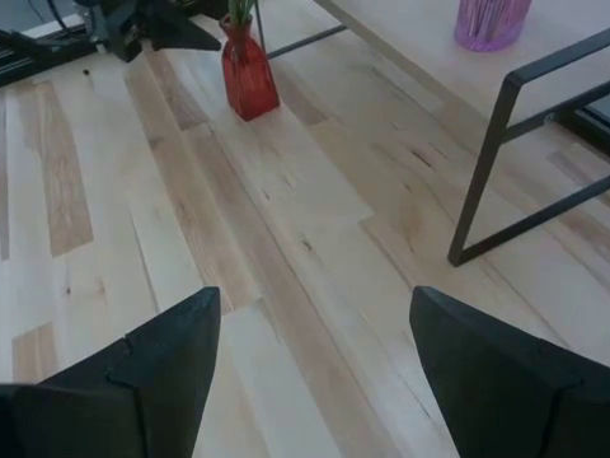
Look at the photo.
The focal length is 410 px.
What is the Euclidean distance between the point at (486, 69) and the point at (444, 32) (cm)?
5.4

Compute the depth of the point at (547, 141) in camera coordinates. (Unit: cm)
43.5

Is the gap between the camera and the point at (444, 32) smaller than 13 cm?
no

